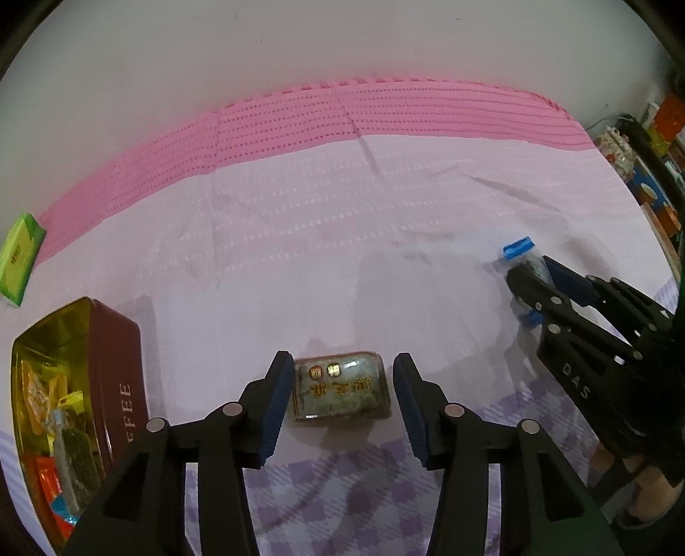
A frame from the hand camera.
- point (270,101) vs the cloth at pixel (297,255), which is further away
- Point (270,101)
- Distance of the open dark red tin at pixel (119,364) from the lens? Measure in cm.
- 11.7 cm
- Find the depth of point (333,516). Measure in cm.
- 10.3 cm
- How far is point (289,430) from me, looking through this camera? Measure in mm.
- 127 mm
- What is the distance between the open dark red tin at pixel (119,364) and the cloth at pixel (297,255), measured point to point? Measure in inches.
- 5.6 in
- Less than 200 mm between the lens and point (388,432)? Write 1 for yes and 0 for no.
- 1
